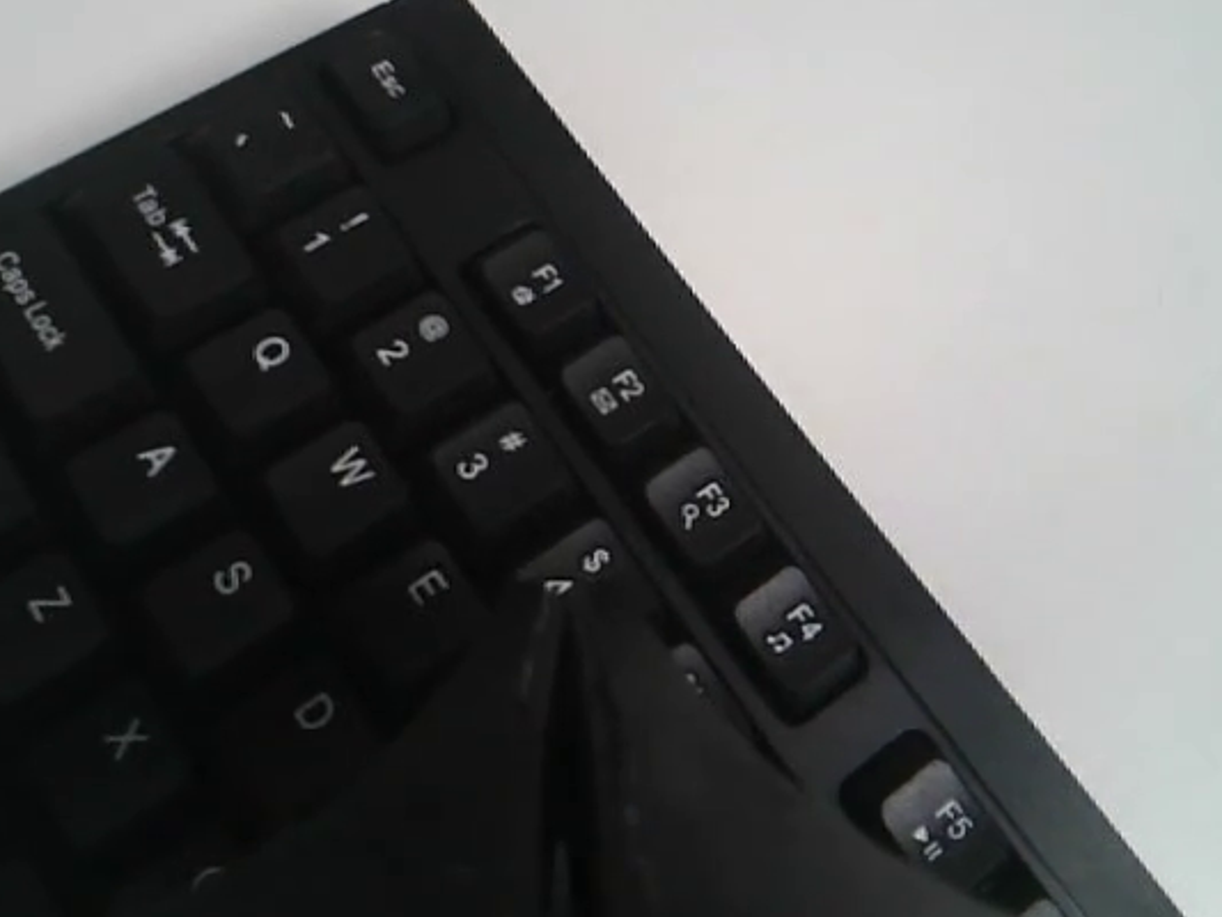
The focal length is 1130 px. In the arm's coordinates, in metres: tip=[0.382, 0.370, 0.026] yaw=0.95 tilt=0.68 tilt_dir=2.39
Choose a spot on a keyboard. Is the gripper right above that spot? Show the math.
Keyboard: at (200, 429)
Going straight down, the gripper lands at: (540, 731)
Offset right in the image ≈ -0.045 m
Offset up in the image ≈ 0.037 m
Image right, in the arm's axes = (cos(yaw), sin(yaw)) = (cos(0.95), sin(0.95)) = (0.582, 0.813)
Image up, in the arm's axes = (-sin(yaw), cos(yaw)) = (-0.813, 0.582)
Move = offset right × image right + offset up × image up = -0.045 × (0.582, 0.813) + 0.037 × (-0.813, 0.582) = (-0.056, -0.015) m
Target = tip + move = (0.382, 0.370) + (-0.056, -0.015) = (0.326, 0.355) m
Length of the move = √((-0.056)² + (-0.015)²) = 0.058 m
Lined up (within 0.02 m)? 0.058 ≥ 0.02, so no
